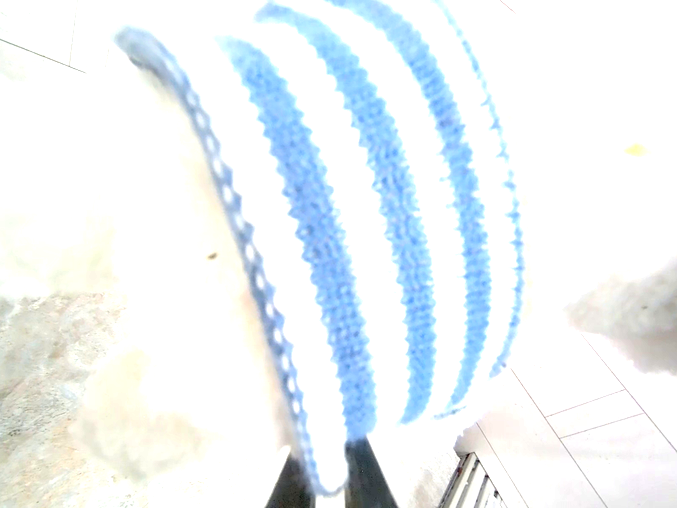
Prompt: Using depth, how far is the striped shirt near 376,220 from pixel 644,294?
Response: approx 9.2cm

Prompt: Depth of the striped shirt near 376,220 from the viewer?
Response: It's roughly 5.1cm from the lens.

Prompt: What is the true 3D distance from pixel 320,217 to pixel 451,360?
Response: Straight line: 4.2cm.

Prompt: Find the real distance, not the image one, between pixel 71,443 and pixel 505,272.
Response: Close to 34.6cm.

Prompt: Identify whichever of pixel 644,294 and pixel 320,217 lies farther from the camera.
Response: Farther: pixel 644,294

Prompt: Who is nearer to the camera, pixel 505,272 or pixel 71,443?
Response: That would be pixel 505,272.

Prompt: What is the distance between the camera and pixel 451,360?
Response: Maybe 6.3cm.

